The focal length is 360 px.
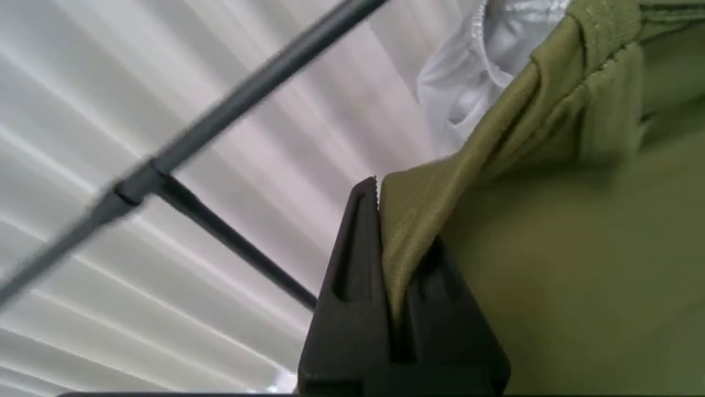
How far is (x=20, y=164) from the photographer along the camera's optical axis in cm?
82.0

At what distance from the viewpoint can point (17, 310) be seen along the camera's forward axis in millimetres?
984

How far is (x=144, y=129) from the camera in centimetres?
86.7

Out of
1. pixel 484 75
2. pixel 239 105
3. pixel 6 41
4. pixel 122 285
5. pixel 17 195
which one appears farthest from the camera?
pixel 122 285

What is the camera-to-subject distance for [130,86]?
2.720ft

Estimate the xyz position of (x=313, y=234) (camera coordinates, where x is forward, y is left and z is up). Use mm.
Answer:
(1245, 137, -118)

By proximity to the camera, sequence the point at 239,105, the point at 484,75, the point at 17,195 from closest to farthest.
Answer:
the point at 239,105 → the point at 484,75 → the point at 17,195

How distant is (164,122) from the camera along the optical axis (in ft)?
2.913

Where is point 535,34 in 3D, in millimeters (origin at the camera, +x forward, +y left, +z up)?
(411, -214, 194)

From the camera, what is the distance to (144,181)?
32.9 cm

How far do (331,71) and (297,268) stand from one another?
0.673 m

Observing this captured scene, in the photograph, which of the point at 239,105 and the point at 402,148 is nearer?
the point at 239,105

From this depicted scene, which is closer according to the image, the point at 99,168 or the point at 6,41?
the point at 6,41

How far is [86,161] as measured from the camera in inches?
33.44

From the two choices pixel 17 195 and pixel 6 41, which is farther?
pixel 17 195

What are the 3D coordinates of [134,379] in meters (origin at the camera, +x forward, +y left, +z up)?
(1.252, 0.780, -0.641)

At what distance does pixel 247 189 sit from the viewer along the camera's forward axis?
3.556 ft

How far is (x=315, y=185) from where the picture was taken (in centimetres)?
114.0

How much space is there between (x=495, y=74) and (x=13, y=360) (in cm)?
153.3

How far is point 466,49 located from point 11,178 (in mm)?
1039

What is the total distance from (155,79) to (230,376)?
3.760ft

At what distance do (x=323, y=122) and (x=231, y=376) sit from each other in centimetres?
108.4

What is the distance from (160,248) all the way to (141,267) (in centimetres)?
8.8
